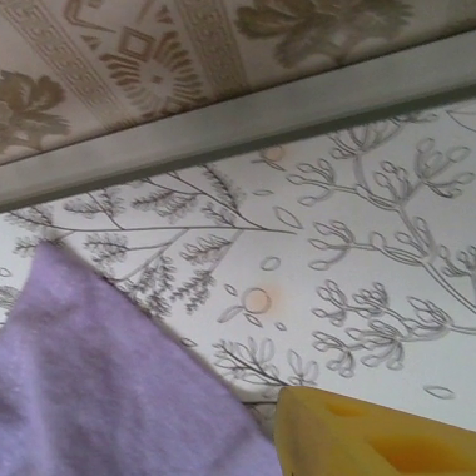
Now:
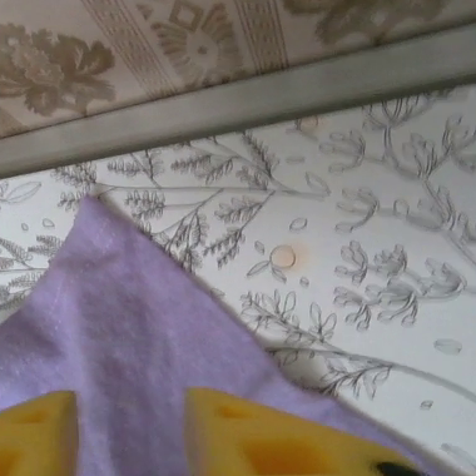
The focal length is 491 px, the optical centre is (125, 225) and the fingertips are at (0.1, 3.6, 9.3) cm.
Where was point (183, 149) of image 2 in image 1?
[143, 186]
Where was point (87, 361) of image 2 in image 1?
[49, 429]
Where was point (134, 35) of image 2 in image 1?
[83, 68]
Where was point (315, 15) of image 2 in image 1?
[272, 39]
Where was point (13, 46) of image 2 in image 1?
out of view
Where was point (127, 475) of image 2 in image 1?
out of view
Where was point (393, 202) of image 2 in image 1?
[369, 235]
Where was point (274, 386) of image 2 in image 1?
[254, 445]
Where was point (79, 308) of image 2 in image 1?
[39, 368]
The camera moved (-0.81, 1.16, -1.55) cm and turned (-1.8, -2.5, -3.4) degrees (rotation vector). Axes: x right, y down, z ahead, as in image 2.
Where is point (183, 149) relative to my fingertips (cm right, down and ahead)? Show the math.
In image 1: (143, 186)
Lens distortion: small
Without the rotation = (143, 186) rotated by (1.8, 2.5, 3.4) degrees = (167, 172)
Shift in y = 172 - 149 = 23 px
Pixels from centre = 172 - 225 = -53 px
Depth = (focal length * move down - pixels from centre * move ahead) / shift = (491 * 1.16 - (-53) * (-1.55)) / 23 = (569.56 - 82.15) / 23 = 487.41 / 23 = 21.2 cm
Right of the camera = (x - centre x) * depth / focal length = (183 - 125) * 21.2 / 491 = 2.5 cm
Down from the camera = (y - centre y) * depth / focal length = (149 - 225) * 21.2 / 491 = -3.3 cm
Offset = (right, down, depth) - fingertips = (2.5, -3.3, 21.2) - (0.1, 3.6, 9.3) = (2.4, -6.9, 11.9) cm
Between the fingers? no
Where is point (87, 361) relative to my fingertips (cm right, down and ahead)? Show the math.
In image 1: (49, 429)
Lens distortion: small
Without the rotation = (49, 429) rotated by (1.8, 2.5, 3.4) degrees = (60, 406)
Shift in y = 406 - 361 = 45 px
Pixels from centre = 406 - 225 = 181 px
Depth = (focal length * move down - pixels from centre * move ahead) / shift = (491 * 1.16 - 181 * (-1.55)) / 45 = (569.56 - (-280.55)) / 45 = 850.11 / 45 = 18.9 cm
Right of the camera = (x - centre x) * depth / focal length = (87 - 125) * 18.9 / 491 = -1.5 cm
Down from the camera = (y - centre y) * depth / focal length = (361 - 225) * 18.9 / 491 = 5.2 cm
Offset = (right, down, depth) - fingertips = (-1.5, 5.2, 18.9) - (0.1, 3.6, 9.3) = (-1.6, 1.6, 9.6) cm
Between the fingers? no
